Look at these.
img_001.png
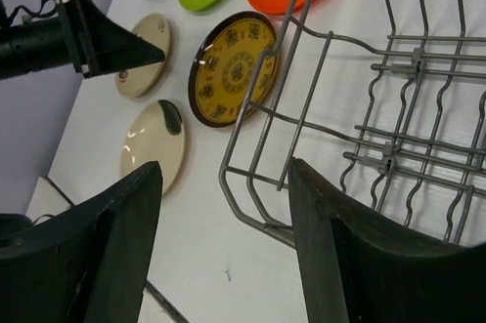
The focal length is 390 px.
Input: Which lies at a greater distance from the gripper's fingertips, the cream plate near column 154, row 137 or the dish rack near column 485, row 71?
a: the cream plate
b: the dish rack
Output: a: the cream plate
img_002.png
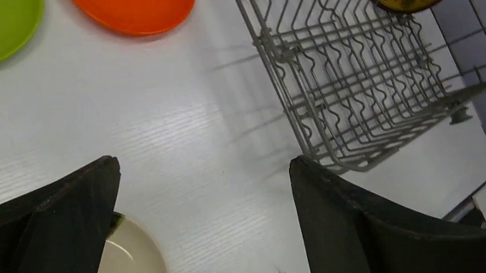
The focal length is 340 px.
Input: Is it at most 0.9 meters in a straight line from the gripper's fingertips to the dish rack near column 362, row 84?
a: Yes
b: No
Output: a: Yes
